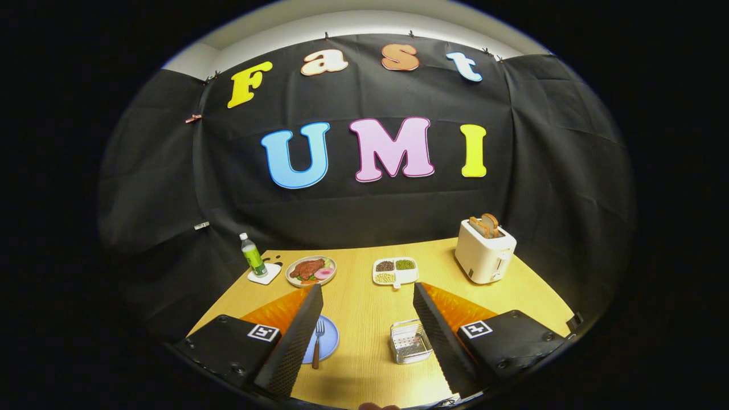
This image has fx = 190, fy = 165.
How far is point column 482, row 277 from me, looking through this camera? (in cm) 34.8 centimetres
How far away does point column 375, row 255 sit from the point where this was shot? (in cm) 60.8 centimetres
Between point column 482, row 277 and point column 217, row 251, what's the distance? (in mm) 985 millimetres
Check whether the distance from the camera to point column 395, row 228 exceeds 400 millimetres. yes
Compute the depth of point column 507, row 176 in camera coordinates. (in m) 0.605 metres
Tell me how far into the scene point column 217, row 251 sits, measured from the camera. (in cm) 62.2 centimetres
